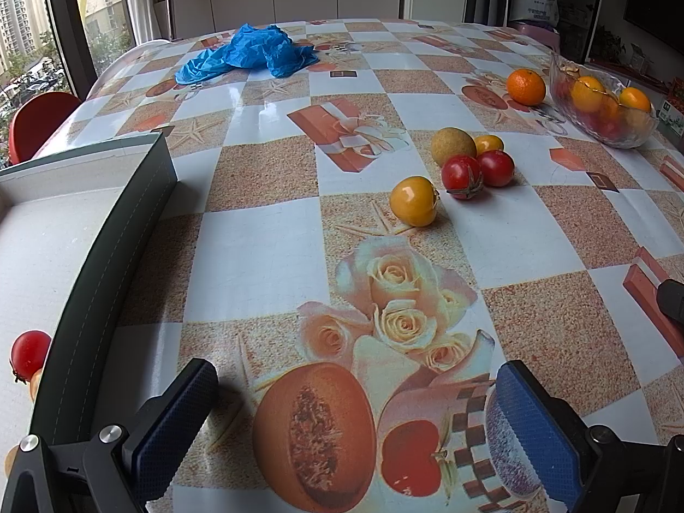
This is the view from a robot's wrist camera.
**Question:** the yellow fruit located at (415,197), width
In mm, please. Tell me briefly.
**Answer:** I'd estimate 22 mm.

**Question:** Which has the larger distance to the camera, the orange located at (524,83) or the red tomato located at (461,172)? Tell me briefly.
**Answer:** That's the orange.

**Question:** What's the camera depth reading for the yellow fruit located at (415,197)? In mm, please. Tell me briefly.
**Answer:** 145 mm from the camera.

